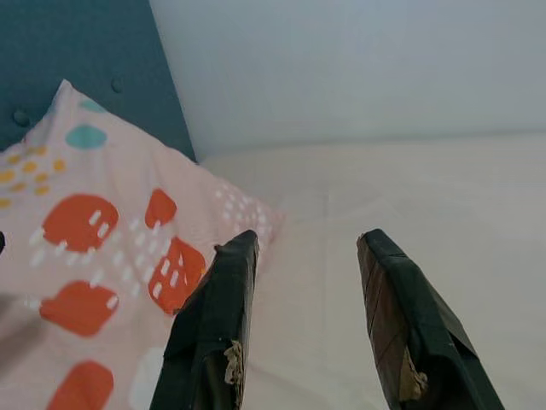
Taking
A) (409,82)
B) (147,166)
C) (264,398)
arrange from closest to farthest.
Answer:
(264,398)
(147,166)
(409,82)

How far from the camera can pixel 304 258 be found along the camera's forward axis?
0.541m

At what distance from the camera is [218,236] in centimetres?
46.4

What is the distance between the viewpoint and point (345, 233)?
0.573 metres

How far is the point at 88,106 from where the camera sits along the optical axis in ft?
1.674

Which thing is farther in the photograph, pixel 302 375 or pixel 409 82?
pixel 409 82

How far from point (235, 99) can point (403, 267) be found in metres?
0.847

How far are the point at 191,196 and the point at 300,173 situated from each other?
0.351m

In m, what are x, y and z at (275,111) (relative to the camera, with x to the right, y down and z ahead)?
(0.006, -0.222, 0.870)

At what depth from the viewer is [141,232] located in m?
0.384

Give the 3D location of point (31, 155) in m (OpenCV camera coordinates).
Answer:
(-0.281, -0.052, 0.402)

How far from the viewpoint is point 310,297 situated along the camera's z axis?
47.1cm

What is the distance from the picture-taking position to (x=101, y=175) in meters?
0.408

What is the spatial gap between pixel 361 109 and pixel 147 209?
0.605 meters

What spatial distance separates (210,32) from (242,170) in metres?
0.332

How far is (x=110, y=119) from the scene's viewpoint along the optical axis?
1.663ft

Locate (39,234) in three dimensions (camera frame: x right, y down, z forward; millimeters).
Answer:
(-221, 33, 327)

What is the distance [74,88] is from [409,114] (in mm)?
700

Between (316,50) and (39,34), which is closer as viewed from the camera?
(39,34)

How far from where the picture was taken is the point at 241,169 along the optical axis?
83.0 centimetres

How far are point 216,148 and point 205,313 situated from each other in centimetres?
90.8

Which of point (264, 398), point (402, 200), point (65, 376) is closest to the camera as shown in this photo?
point (65, 376)

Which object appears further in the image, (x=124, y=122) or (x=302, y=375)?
(x=124, y=122)
